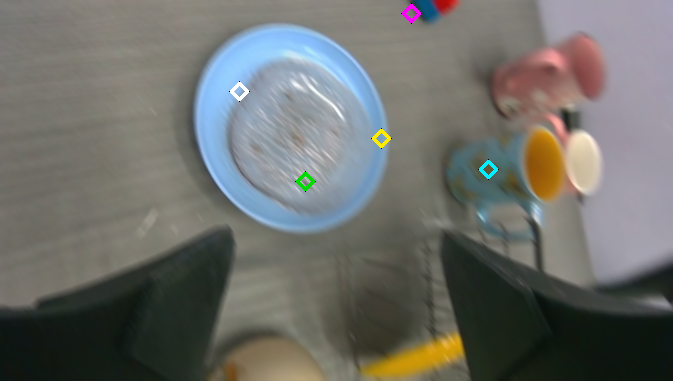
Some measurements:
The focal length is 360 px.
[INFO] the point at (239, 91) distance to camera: 13 inches
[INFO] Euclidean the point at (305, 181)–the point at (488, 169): 8 inches
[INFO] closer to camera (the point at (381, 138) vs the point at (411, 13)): The point at (381, 138)
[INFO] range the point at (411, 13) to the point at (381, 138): 8 inches
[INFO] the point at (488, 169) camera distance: 16 inches
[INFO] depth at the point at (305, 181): 15 inches
